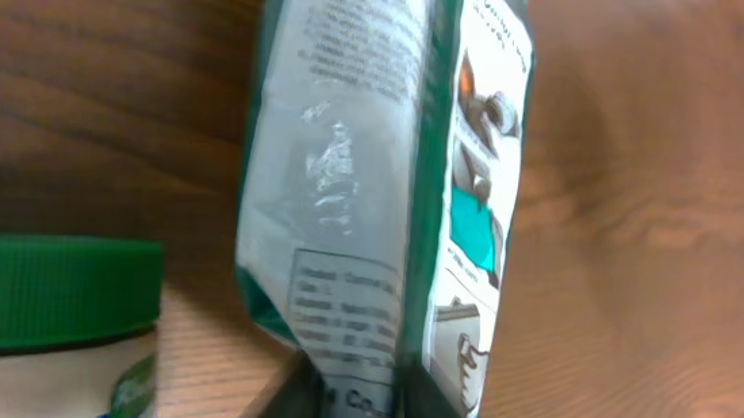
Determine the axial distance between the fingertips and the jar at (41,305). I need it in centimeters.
The jar at (41,305) is 0.9cm ahead.
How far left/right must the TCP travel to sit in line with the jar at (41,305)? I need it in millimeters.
70mm left to line up with the jar at (41,305).
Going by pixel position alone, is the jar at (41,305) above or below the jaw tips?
In the photo, the jar at (41,305) is above the jaw tips.
